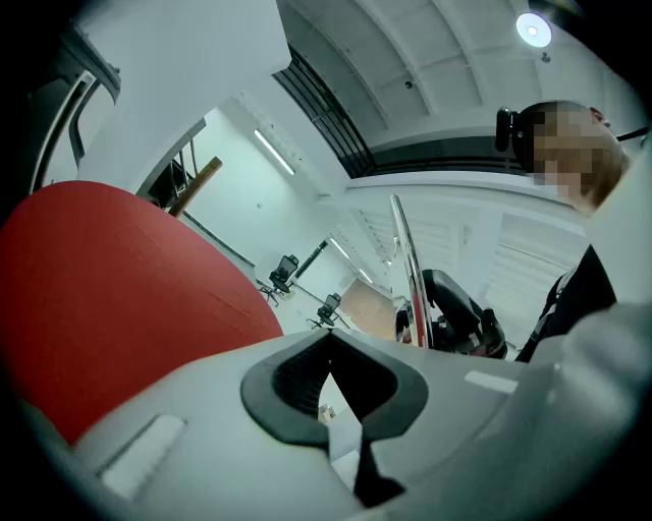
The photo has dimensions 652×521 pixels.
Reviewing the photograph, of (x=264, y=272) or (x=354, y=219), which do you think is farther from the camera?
(x=264, y=272)

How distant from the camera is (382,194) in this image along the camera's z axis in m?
2.24

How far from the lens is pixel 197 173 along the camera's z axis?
164.4 centimetres

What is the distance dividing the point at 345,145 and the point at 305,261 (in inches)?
133.59

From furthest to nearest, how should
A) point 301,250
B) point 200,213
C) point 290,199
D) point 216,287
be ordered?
1. point 301,250
2. point 290,199
3. point 200,213
4. point 216,287

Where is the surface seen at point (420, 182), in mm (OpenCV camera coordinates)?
(1232, -1016, 1747)

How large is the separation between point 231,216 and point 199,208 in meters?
0.78

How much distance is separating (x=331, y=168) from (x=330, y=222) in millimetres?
2017

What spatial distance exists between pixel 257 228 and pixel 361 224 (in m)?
2.57

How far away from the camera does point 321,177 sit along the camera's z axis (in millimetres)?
2800

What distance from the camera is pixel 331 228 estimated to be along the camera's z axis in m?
4.79

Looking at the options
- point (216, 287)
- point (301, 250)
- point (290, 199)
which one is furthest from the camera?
point (301, 250)

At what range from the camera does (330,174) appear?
110.83 inches

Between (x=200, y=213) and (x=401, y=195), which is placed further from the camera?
(x=200, y=213)

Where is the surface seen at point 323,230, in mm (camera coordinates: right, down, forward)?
(-129, -868, 4662)

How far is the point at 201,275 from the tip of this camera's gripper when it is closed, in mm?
672

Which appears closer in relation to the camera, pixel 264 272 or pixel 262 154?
pixel 262 154

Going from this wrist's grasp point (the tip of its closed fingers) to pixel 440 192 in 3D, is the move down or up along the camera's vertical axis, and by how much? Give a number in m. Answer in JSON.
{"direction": "up", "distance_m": 0.833}

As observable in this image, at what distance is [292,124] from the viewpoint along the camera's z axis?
7.037 feet

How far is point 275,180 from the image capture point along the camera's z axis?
341.7 cm

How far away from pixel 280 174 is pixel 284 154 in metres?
0.50

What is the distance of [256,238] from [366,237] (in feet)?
9.24

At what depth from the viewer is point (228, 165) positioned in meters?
2.75

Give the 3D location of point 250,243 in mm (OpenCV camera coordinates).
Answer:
(-2004, -387, 3719)

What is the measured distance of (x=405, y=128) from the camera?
3206mm

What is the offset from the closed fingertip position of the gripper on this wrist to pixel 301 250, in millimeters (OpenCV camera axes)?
(-803, -287, 4431)

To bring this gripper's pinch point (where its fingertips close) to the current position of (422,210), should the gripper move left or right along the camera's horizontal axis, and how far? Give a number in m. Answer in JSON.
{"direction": "right", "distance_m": 1.317}
